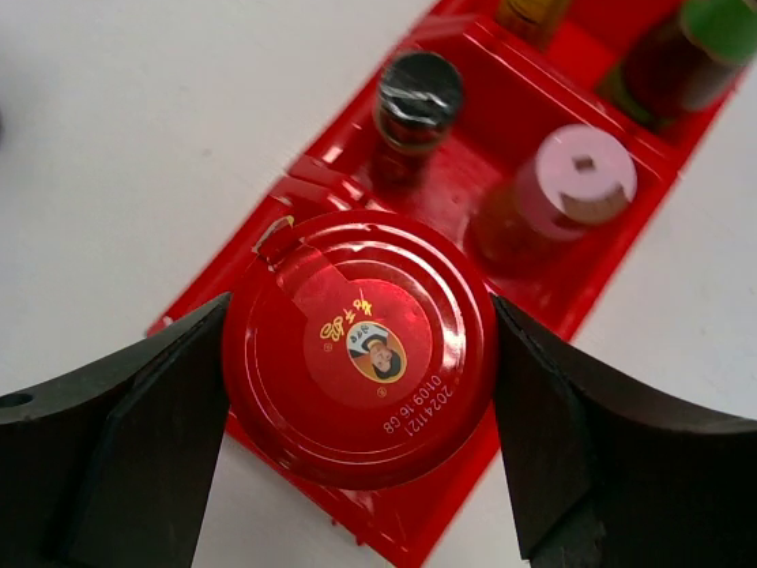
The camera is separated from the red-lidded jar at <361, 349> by 0.118 m.
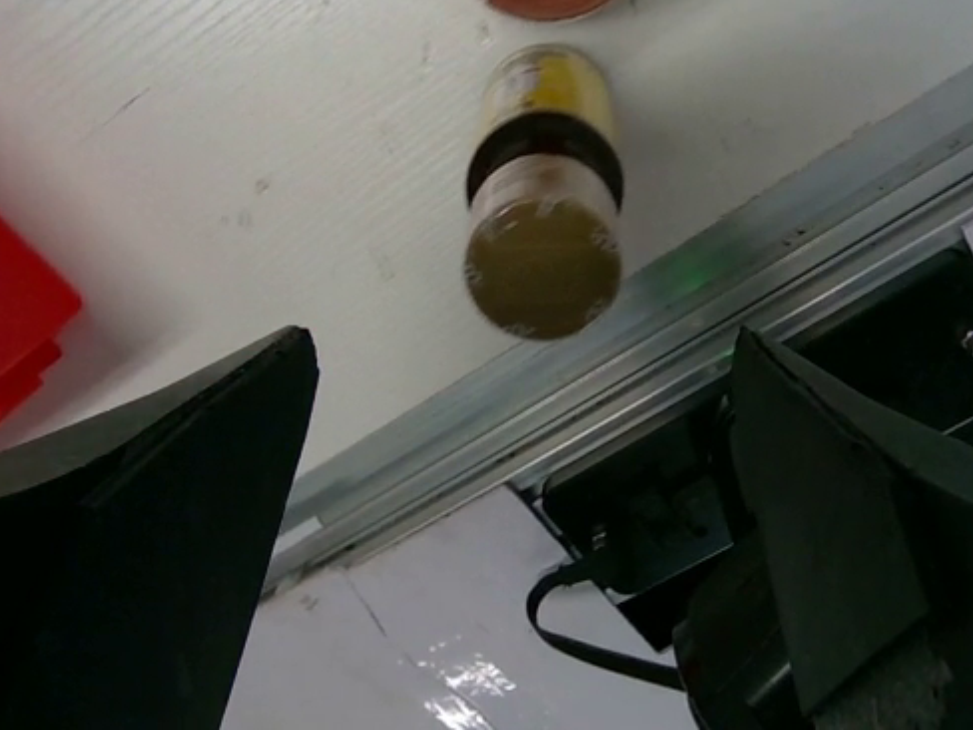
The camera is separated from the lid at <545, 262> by 0.135 m.
